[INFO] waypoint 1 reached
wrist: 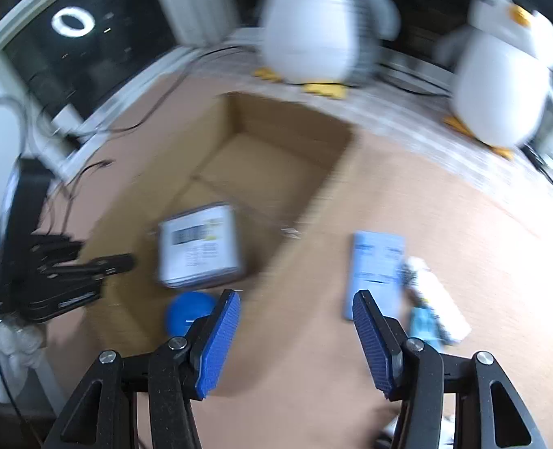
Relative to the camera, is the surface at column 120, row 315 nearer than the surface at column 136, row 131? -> yes
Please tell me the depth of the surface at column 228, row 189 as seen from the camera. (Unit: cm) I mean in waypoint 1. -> about 26.1 cm
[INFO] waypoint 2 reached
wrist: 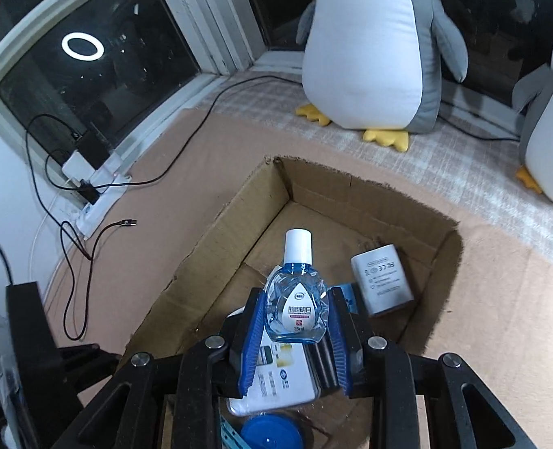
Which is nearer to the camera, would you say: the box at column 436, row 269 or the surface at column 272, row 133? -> the box at column 436, row 269
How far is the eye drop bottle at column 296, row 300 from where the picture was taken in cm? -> about 10.7 cm
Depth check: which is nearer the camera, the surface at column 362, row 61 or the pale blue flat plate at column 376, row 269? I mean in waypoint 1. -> the pale blue flat plate at column 376, row 269
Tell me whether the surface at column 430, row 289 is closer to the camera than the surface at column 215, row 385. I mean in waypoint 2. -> no
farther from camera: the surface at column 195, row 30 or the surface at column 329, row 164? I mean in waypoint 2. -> the surface at column 195, row 30
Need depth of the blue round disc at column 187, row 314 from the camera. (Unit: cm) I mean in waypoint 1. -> about 19.3 cm
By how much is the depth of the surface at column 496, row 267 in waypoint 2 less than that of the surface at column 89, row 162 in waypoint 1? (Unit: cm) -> 21.4 cm
